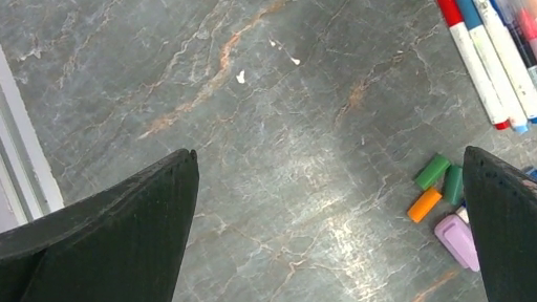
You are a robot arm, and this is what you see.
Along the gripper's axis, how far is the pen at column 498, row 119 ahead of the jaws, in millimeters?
135 mm
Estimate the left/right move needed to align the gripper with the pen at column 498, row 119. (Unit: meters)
right: 0.133 m
